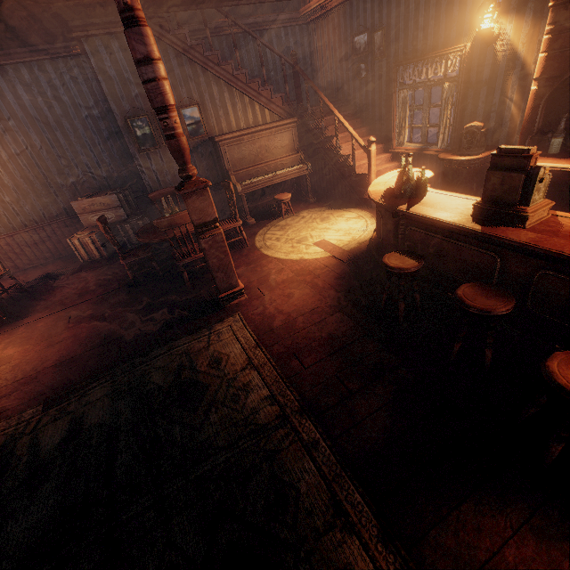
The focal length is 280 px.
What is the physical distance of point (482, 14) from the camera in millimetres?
4043

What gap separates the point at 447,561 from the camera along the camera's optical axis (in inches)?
62.6

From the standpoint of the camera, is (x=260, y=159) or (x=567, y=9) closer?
(x=567, y=9)

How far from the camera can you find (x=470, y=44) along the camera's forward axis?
4535 mm

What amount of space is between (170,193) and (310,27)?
597 centimetres

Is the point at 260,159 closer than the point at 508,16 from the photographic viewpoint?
No

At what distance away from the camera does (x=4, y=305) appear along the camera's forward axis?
539 centimetres

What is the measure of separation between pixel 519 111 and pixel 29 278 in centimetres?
978

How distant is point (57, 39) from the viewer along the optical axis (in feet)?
17.7

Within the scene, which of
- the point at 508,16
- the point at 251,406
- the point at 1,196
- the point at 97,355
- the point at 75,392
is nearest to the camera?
the point at 251,406

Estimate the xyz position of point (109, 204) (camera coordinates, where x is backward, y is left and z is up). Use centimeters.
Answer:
(-619, 380, 175)

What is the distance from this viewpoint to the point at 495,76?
4.42m

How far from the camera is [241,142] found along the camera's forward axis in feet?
20.5

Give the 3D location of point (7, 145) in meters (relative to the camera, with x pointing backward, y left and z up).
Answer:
(-5.93, 5.77, 2.90)

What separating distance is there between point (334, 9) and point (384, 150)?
11.1ft

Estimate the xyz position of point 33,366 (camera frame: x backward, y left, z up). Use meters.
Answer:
(-3.71, 3.27, -1.06)

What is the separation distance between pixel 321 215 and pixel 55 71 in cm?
617

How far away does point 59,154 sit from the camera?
636 centimetres

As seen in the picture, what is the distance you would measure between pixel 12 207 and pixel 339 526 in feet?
28.0

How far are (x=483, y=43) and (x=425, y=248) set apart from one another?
12.4ft

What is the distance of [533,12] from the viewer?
3.80 metres

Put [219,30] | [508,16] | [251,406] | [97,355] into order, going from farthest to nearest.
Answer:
1. [219,30]
2. [508,16]
3. [97,355]
4. [251,406]
